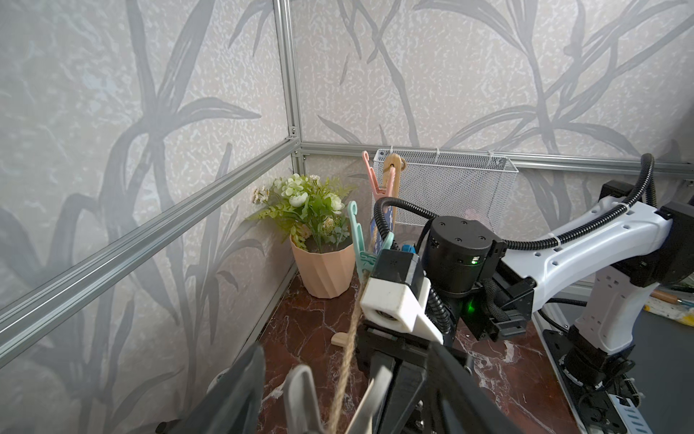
- If you measured straight from the spot at <188, 141> to the spot at <557, 115> with a ruler, what would you get? Report lengths in cm. Tell me briefly.
- Around 82.2 cm, point to point.
- How far away from the viewer does the spot at <190, 179> sit? Report lengths in cm. Tell me briefly.
- 43.6 cm, roughly.
- How far off is the spot at <531, 191> from whoever took this picture? Report lengths in cm. Tell me briefly.
- The spot at <531, 191> sits about 69.2 cm away.
- please estimate depth for the spot at <188, 141>
Report lengths in cm. Tell me briefly.
- I'd estimate 42.3 cm.
